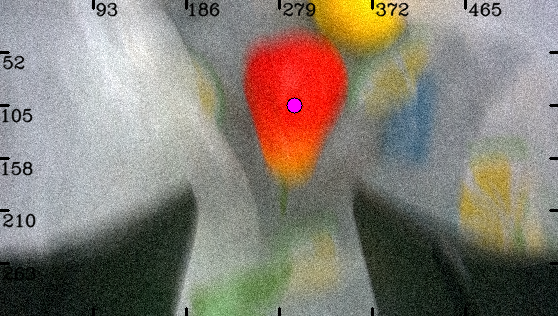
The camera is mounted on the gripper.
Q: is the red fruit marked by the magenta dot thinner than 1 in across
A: No
